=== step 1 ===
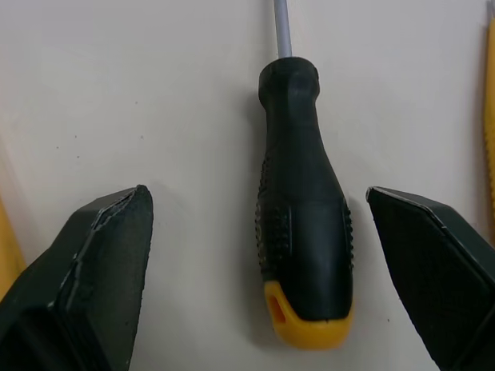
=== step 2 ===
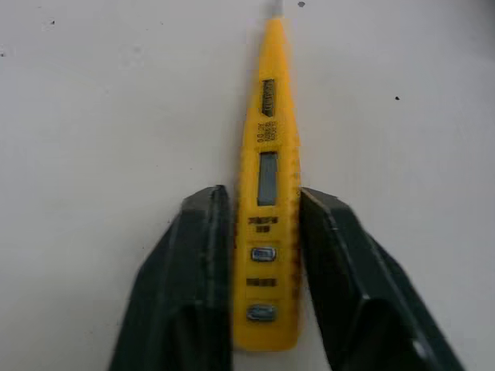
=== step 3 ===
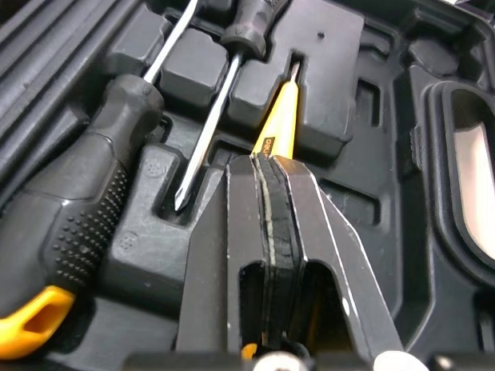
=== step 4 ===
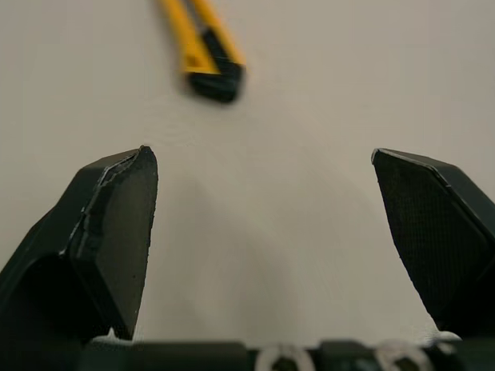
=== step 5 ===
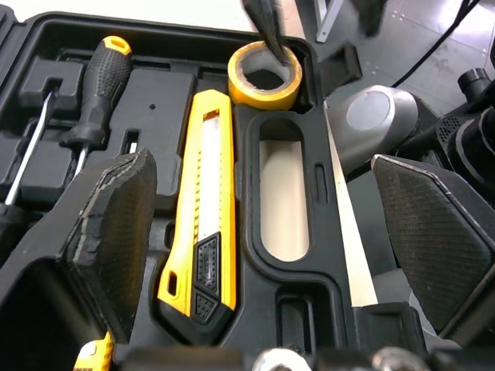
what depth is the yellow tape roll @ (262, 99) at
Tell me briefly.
Approximately 8.1 inches.
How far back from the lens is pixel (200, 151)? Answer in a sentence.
It's about 7.7 inches away.
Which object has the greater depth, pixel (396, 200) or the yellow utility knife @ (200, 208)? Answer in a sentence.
That would be the yellow utility knife @ (200, 208).
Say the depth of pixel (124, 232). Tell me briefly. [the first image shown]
Approximately 2.9 inches.
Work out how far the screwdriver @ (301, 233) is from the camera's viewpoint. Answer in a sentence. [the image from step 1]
The camera is 3.2 inches from the screwdriver @ (301, 233).
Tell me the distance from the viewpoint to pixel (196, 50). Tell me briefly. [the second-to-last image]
About 7.6 inches.
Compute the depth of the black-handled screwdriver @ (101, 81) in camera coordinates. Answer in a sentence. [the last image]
The black-handled screwdriver @ (101, 81) sits about 8.2 inches away.
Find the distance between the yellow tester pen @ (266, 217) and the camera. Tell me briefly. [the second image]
3.5 inches from the camera.
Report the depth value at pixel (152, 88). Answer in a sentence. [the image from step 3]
The camera is 4.3 inches from pixel (152, 88).
